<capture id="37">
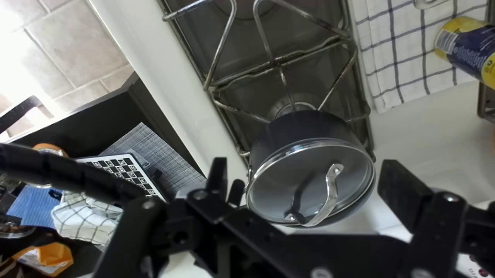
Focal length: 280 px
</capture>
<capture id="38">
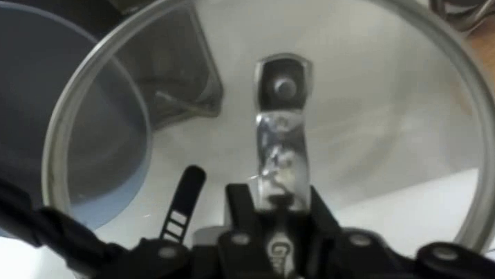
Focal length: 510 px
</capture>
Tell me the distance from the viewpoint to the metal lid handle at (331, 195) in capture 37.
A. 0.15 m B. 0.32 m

B

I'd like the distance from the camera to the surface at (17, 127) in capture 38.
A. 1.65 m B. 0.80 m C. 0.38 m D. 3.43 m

C

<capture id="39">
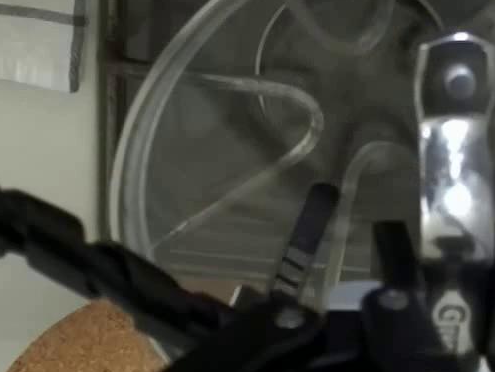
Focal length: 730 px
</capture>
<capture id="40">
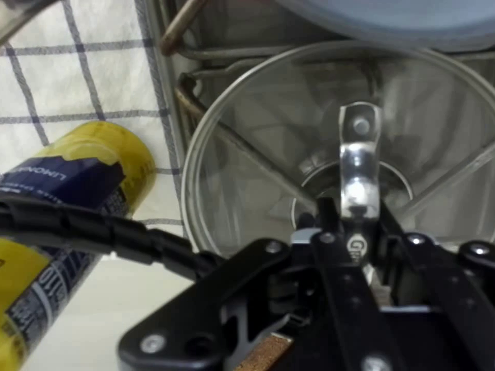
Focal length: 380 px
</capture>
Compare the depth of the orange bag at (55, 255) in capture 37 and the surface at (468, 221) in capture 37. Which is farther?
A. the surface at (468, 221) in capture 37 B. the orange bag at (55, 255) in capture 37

B

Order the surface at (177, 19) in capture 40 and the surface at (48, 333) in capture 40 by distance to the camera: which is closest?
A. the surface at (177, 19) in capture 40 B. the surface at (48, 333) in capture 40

A

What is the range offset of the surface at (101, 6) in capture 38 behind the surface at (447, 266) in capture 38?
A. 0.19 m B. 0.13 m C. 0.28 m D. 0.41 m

A

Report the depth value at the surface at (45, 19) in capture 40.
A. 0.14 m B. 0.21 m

B

